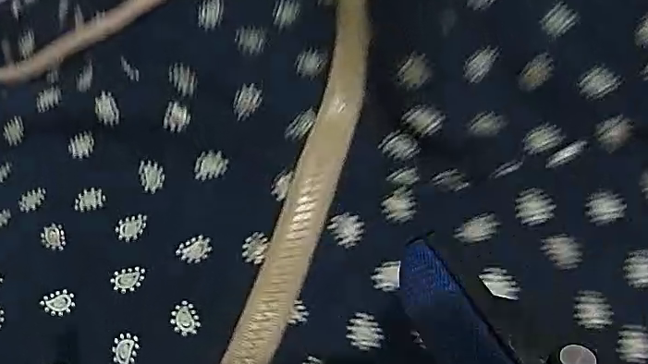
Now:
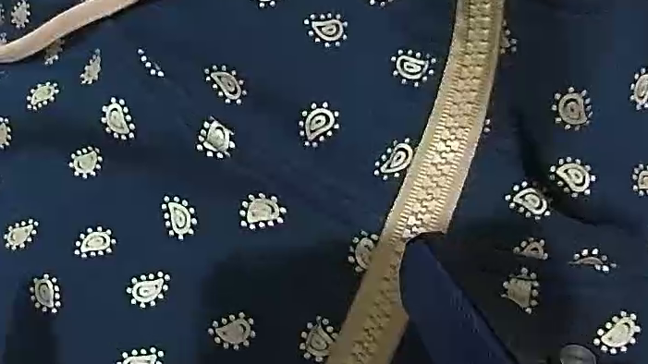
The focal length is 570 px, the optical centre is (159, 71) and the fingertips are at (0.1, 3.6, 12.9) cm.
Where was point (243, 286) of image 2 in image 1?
[201, 217]
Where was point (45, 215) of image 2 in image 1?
[51, 184]
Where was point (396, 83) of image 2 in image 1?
[299, 74]
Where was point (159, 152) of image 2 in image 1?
[136, 131]
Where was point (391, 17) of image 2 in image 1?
[294, 30]
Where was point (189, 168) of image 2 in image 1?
[158, 140]
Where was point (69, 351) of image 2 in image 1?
[71, 277]
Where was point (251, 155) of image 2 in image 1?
[203, 126]
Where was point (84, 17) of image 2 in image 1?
[79, 44]
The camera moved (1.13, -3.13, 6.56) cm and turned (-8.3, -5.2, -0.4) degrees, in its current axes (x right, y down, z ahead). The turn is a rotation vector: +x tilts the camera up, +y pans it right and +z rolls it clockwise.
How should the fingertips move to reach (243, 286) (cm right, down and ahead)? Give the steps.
Same point in image 1: (201, 217)
Lens distortion: large, but it mostly cancels out here
Without the rotation = (201, 217) rotated by (8.3, 5.2, 0.4) degrees = (251, 133)
Shift in y = 133 − 286 = -153 px
Pixels from centre = 133 − 71 = 62 px
Depth = (focal length × move down − pixels from centre × move ahead) / shift = (570 × (-3.13) − 62 × 6.56) / (-153) = (-1784.1 − 406.72) / (-153) = -2190.82 / (-153) = 14.3 cm
Right of the camera ≈ 2.2 cm
Down from the camera ≈ 5.7 cm
From the fingertips = (right, down, depth) − fingertips = (2.2, 5.7, 14.3) − (0.1, 3.6, 12.9) = (2.1, 2.1, 1.4) cm
Between the fingers? no
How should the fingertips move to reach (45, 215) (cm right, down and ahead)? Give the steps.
Same point in image 1: (51, 184)
Lens distortion: small
Without the rotation = (51, 184) rotated by (8.3, 5.2, 0.4) degrees = (105, 99)
Shift in y = 99 − 215 = -116 px
Pixels from centre = 99 − 71 = 28 px
Depth = (focal length × move down − pixels from centre × move ahead) / shift = (570 × (-3.13) − 28 × 6.56) / (-116) = (-1784.1 − 183.68) / (-116) = -1967.78 / (-116) = 17.0 cm
Right of the camera ≈ -3.5 cm
Down from the camera ≈ 4.4 cm
From the fingertips = (right, down, depth) − fingertips = (-3.5, 4.4, 17.0) − (0.1, 3.6, 12.9) = (-3.6, 0.8, 4.1) cm
Between the fingers? no
